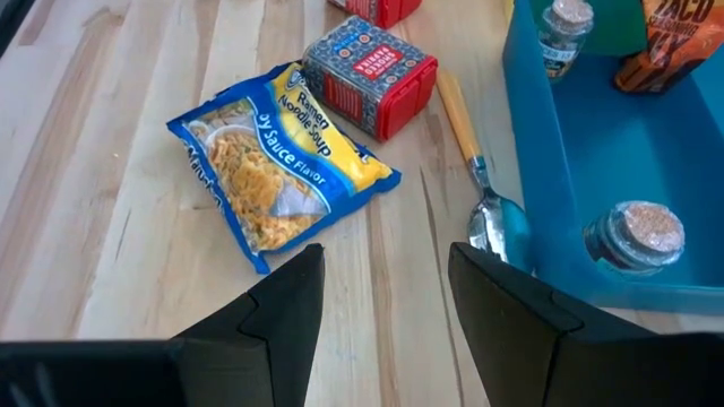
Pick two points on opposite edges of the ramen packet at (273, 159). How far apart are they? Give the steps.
True size ≈ 9.4 cm
Opposite edges: (215, 199), (331, 120)
Size in the image = √((331 - 215)² + (199 - 120)²) = 140 px
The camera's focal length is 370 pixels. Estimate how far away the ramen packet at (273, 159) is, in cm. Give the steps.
Depth = focal length · true size / size in the image = 370 · 9.4 / 140 = 24.8 cm
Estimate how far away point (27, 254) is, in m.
0.242
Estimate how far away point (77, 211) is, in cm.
25.8
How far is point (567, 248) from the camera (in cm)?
19.4
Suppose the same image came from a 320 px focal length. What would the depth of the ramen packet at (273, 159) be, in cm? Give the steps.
Depth = focal length · true size / size in the image = 320 · 9.4 / 140 = 21.5 cm
